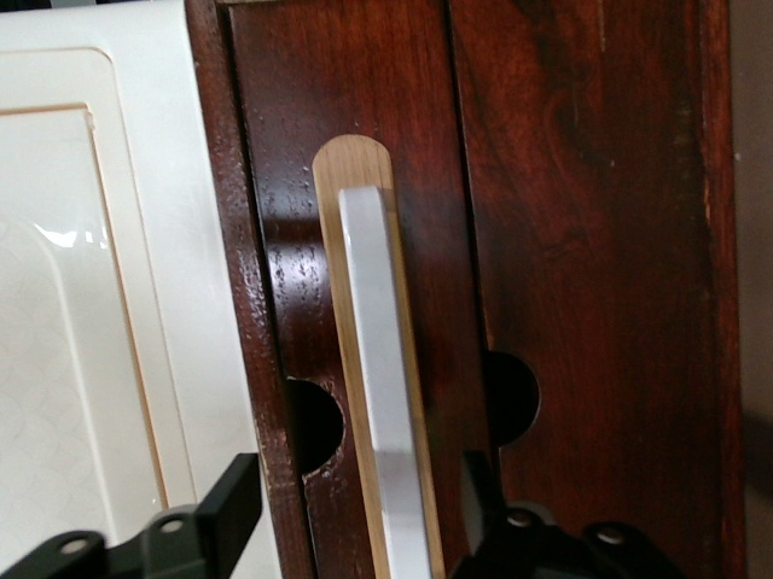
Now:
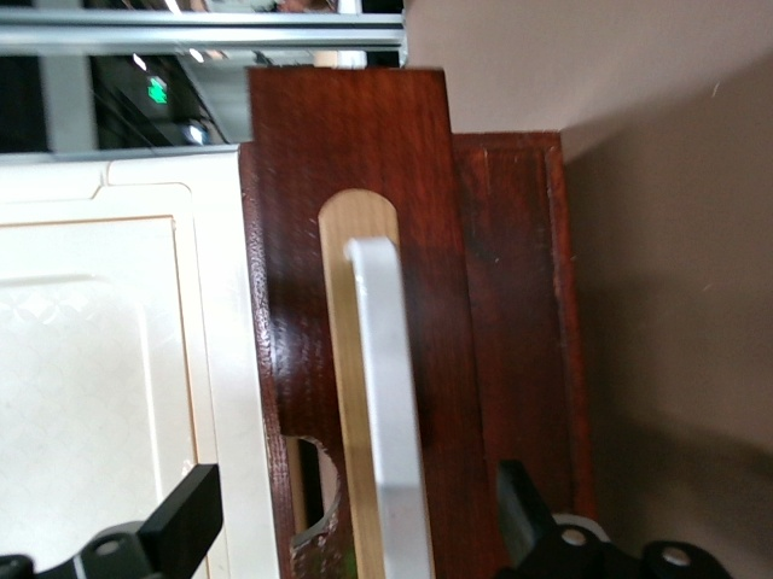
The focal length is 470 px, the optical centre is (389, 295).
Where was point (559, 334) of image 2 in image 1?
[707, 281]
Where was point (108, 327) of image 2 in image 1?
[6, 287]
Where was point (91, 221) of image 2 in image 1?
out of view
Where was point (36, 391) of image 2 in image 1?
out of view
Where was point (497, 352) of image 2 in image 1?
[608, 311]
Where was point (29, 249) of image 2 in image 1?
out of view
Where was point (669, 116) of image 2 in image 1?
out of view
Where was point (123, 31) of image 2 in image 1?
out of view
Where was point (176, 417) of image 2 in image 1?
[125, 419]
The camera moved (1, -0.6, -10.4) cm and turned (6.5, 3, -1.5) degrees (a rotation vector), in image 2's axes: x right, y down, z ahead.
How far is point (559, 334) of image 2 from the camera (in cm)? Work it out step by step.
Same point in image 1: (707, 281)
Lens distortion: small
Corrected for the turn = (707, 281) rotated by (-6.5, -3, 1.5) degrees = (673, 342)
Disparity in x = 673 - 559 = 114 px
Pixels from centre = 673 - 389 = 284 px
Depth = (focal length × move right - pixels from centre × move ahead) / disparity = (470 × 1 - 284 × (-10.4)) / 114 = (470 - (-2953.6)) / 114 = 3423.6 / 114 = 30.0 cm
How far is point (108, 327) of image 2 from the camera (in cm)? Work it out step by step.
Same point in image 1: (6, 287)
Lens distortion: small
Corrected for the turn = (6, 287) rotated by (-6.5, -3, 1.5) degrees = (-39, 330)
Disparity in x = -39 - 108 = -147 px
Pixels from centre = -39 - 389 = -428 px
Depth = (focal length × move right - pixels from centre × move ahead) / disparity = (470 × 1 - (-428) × (-10.4)) / (-147) = (470 - 4451.2) / (-147) = -3981.2 / (-147) = 27.1 cm
